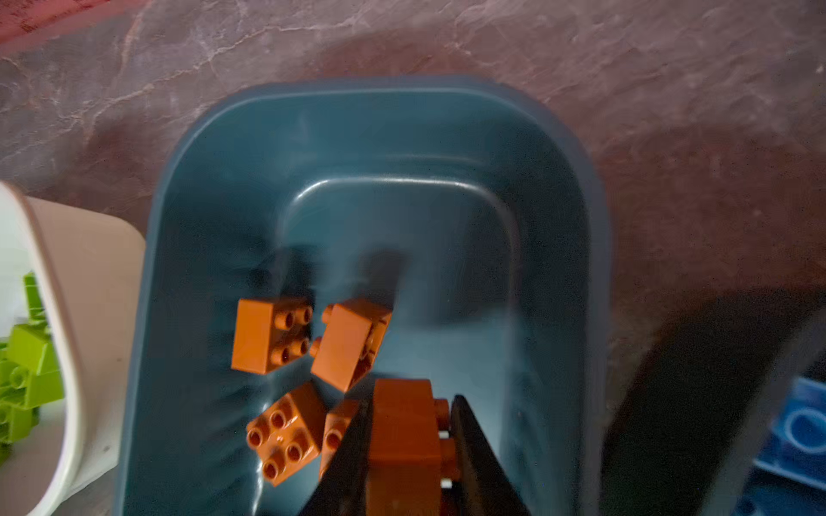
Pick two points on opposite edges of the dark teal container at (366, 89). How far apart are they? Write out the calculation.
True size: about 16.3 cm
Edge pixels: (140, 296), (609, 296)
Apparent size = 609 - 140 = 469 px
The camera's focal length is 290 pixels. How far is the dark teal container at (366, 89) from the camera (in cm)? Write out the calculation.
Distance from the camera = focal length * true size / apparent size = 290 * 16.3 / 469 = 10.1 cm
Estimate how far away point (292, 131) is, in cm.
12.4
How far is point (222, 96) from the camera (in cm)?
19.4
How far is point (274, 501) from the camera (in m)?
0.16
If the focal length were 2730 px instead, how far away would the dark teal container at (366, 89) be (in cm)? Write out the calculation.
Distance from the camera = focal length * true size / apparent size = 2730 * 16.3 / 469 = 94.9 cm
